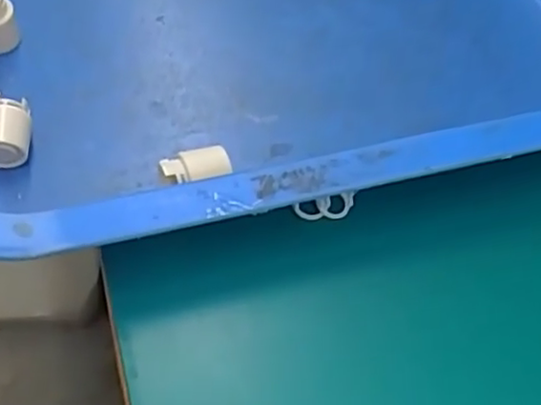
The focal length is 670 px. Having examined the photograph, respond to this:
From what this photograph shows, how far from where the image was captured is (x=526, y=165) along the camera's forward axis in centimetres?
27.5

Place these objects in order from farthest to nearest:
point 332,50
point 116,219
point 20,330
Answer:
point 20,330
point 332,50
point 116,219

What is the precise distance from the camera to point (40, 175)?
27.6cm

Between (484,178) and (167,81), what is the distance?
0.144 meters

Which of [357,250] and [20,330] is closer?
[357,250]

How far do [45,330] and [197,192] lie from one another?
0.839 meters

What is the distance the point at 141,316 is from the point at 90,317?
0.775m

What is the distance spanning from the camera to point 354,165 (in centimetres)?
24.3

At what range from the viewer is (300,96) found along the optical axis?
1.008 feet

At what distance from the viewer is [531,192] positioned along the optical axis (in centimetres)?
28.1

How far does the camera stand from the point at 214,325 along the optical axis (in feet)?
0.901

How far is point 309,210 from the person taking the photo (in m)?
0.272

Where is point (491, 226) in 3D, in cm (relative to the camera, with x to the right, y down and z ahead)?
(9.2, 1.0, 28.2)

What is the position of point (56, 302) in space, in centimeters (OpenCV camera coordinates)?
(-31.0, 14.5, 95.6)

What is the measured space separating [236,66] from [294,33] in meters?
0.037

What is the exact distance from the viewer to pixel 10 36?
306 mm

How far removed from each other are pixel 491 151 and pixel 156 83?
0.147m

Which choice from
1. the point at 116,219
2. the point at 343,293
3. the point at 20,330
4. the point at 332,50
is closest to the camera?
the point at 116,219

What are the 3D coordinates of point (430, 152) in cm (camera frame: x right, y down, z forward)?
(5.9, -1.8, 25.1)

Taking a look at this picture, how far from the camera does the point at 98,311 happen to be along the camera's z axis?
0.984 m

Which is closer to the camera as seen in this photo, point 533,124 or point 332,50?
point 533,124

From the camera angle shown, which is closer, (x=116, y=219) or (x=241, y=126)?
(x=116, y=219)

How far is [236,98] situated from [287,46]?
47 millimetres
